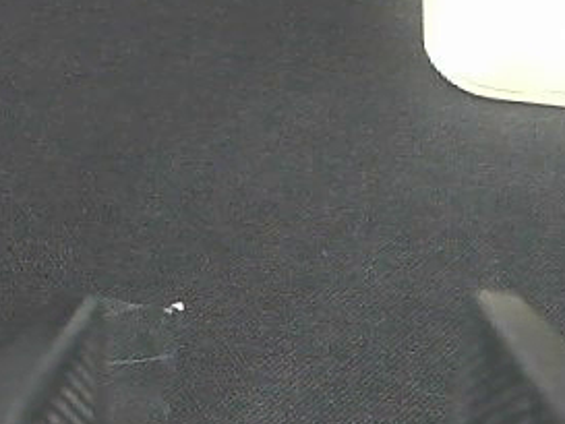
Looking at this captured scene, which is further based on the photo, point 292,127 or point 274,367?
point 292,127

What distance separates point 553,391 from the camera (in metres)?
0.10

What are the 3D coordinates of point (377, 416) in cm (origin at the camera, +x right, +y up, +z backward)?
(3.3, -7.1, -37.4)

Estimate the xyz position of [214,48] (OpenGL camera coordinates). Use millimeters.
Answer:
(-31, 73, -458)

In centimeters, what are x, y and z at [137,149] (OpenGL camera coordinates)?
(-6.0, 2.6, -42.4)

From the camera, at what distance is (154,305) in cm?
38.9

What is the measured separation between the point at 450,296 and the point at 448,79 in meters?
0.11

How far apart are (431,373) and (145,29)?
0.20 m

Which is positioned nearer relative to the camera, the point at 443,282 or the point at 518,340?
the point at 518,340

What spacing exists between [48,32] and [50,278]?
12.3 centimetres

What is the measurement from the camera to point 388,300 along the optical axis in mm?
399

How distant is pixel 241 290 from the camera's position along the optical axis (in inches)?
15.56

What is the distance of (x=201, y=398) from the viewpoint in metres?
0.37

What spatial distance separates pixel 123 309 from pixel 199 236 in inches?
1.64

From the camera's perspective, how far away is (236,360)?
38.0 cm

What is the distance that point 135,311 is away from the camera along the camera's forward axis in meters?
0.39

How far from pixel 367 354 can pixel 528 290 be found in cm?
7.1

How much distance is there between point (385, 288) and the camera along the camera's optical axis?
402 mm

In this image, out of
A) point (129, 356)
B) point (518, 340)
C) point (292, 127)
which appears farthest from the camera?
point (292, 127)

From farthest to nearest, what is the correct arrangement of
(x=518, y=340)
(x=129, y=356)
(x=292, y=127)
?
(x=292, y=127)
(x=129, y=356)
(x=518, y=340)

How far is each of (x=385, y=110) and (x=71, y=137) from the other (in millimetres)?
135

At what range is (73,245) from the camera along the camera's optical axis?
1.308ft

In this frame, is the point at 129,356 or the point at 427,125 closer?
the point at 129,356
